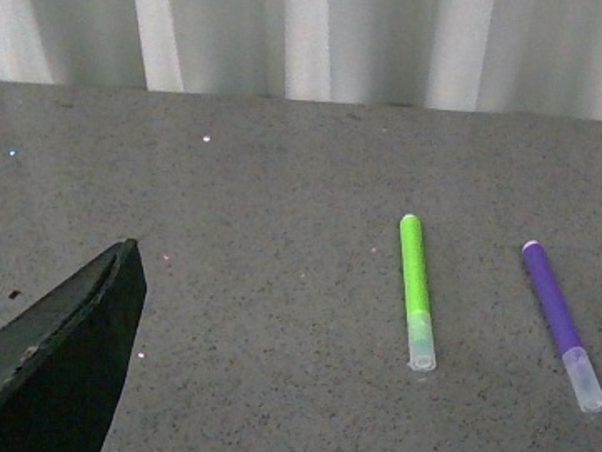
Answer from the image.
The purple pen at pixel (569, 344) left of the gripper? no
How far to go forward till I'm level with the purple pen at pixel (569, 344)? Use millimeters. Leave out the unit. 216
